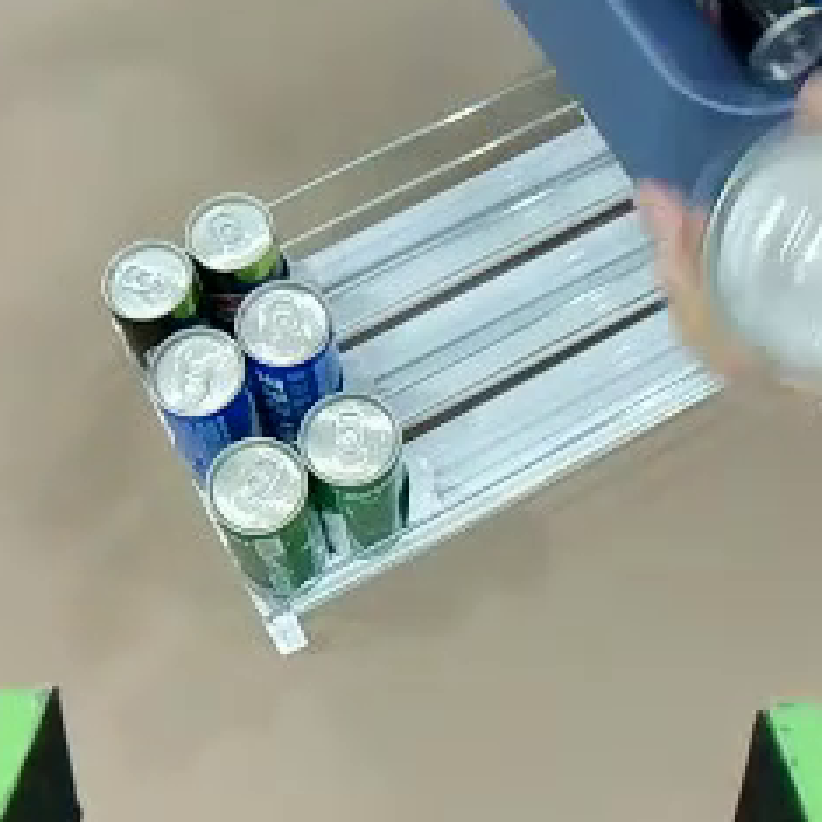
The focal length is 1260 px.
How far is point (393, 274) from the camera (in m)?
0.832
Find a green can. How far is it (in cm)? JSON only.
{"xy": [355, 442], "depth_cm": 63.8}
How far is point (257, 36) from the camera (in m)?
0.932
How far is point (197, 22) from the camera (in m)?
0.941
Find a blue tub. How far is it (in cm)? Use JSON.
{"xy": [617, 22], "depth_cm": 55.2}
